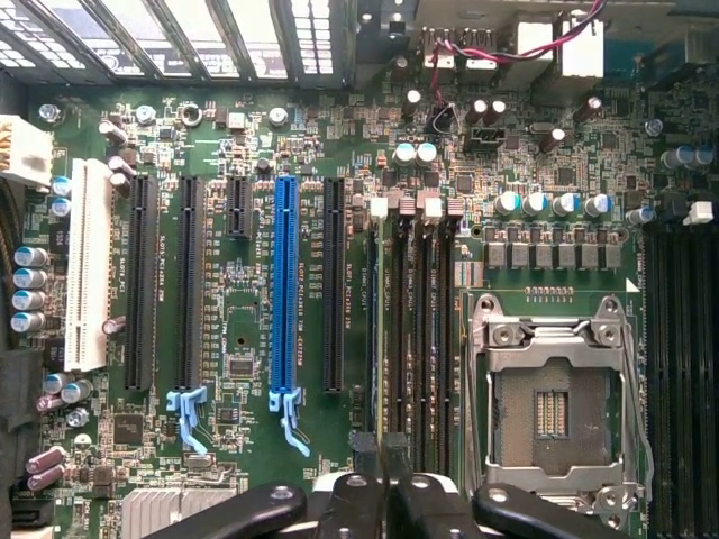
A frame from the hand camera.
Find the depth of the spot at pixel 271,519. 0.08 m
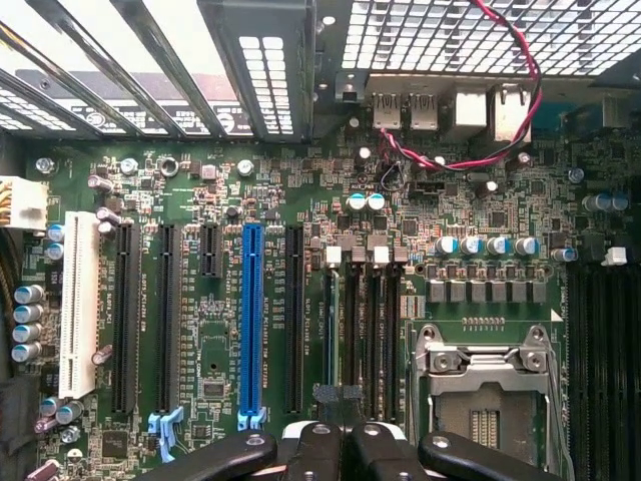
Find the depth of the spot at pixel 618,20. 0.13 m
